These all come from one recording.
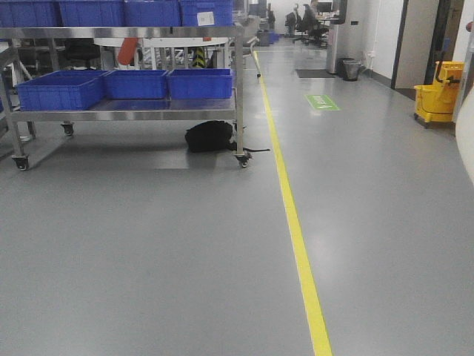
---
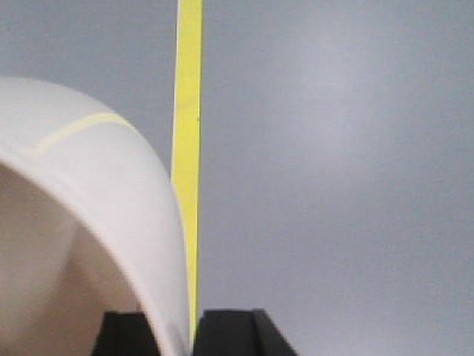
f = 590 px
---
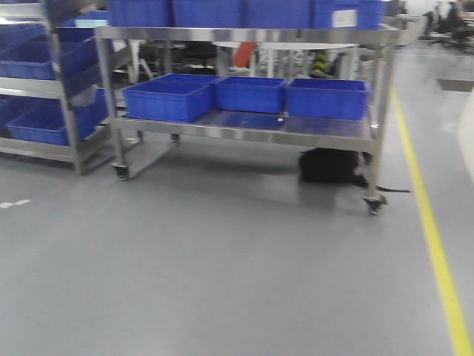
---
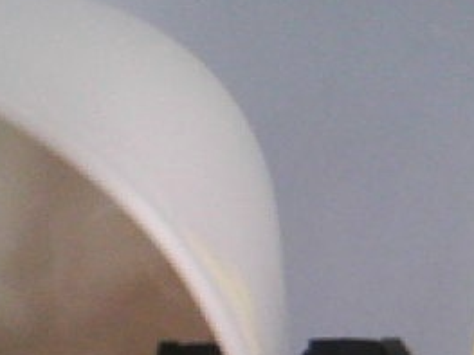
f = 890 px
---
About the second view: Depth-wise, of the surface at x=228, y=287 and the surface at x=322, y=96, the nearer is the surface at x=228, y=287.
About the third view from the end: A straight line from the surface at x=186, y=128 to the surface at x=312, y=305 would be 44.0 cm long.
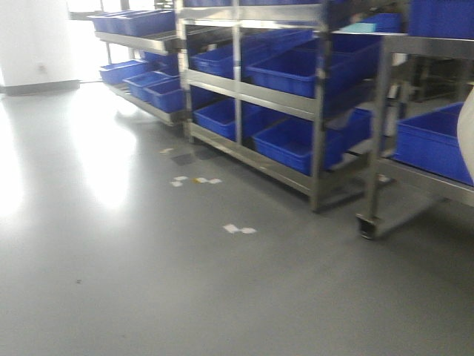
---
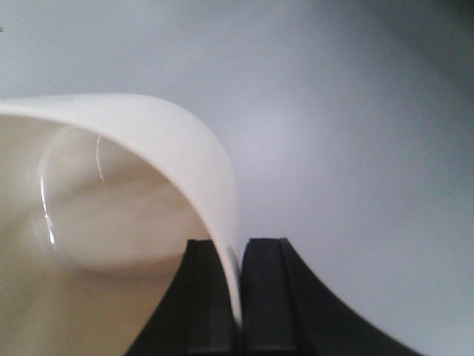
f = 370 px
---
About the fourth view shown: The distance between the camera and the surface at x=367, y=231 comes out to 114.3 cm.
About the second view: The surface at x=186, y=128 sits 124.0 cm from the camera.
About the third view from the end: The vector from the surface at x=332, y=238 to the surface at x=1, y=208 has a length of 97.5 cm.
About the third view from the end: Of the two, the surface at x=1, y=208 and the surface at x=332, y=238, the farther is the surface at x=332, y=238.
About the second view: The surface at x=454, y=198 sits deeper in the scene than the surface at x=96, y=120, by 107.5 cm.
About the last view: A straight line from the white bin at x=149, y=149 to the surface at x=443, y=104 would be 133.8 cm long.
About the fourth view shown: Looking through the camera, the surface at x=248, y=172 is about 14.7 cm away.
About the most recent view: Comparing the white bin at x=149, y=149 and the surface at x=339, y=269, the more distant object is the surface at x=339, y=269.
